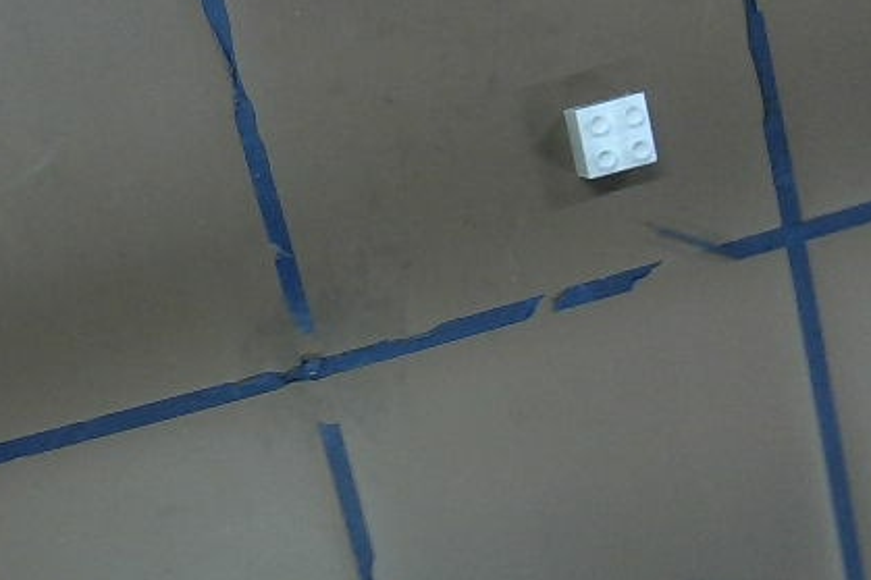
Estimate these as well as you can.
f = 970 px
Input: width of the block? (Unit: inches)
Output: 1.4 inches
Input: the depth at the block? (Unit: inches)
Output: 17.1 inches
